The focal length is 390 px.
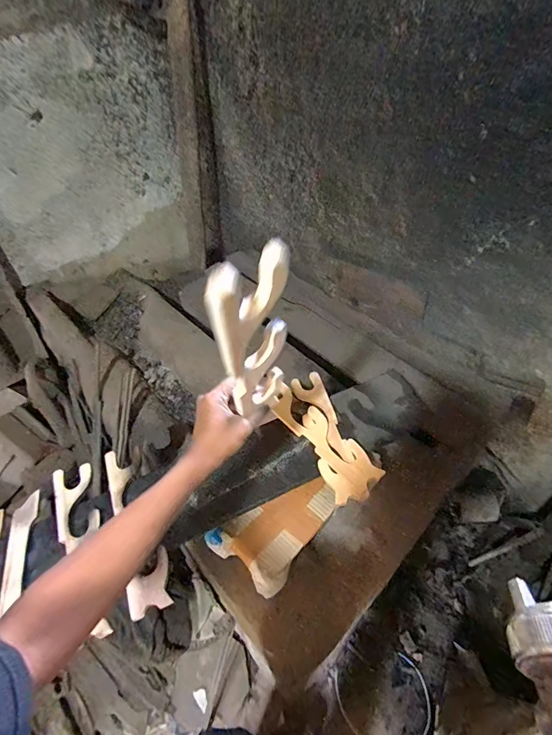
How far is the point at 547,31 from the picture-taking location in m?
0.745

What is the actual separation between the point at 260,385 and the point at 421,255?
2.787 ft

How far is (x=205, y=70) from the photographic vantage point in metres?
1.237

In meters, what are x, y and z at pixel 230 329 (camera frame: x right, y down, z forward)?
(-0.037, -0.031, 0.322)

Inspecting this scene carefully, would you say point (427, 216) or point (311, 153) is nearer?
point (427, 216)

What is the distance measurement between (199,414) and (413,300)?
0.925 meters

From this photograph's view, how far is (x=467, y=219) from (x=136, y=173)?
3.752 feet

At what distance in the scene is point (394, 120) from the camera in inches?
40.19

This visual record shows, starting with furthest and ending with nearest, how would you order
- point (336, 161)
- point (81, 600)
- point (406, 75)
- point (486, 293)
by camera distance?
1. point (336, 161)
2. point (486, 293)
3. point (406, 75)
4. point (81, 600)

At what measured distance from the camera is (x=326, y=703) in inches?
44.47

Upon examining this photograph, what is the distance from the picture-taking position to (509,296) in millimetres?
1033

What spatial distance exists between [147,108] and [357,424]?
50.73 inches

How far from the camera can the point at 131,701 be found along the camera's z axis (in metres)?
1.112

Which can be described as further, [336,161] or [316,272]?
[316,272]

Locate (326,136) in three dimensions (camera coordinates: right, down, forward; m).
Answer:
(0.151, -0.693, 1.178)

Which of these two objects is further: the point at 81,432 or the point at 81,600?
the point at 81,432

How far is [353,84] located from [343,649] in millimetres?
1626

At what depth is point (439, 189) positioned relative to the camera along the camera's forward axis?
1044 mm

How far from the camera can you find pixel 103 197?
1.409 metres

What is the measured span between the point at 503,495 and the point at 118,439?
128.6cm

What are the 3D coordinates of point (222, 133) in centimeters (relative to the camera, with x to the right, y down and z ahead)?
(-19.6, -85.7, 144.1)

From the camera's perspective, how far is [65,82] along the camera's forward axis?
1135mm

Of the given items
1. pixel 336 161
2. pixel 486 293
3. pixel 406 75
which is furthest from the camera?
pixel 336 161
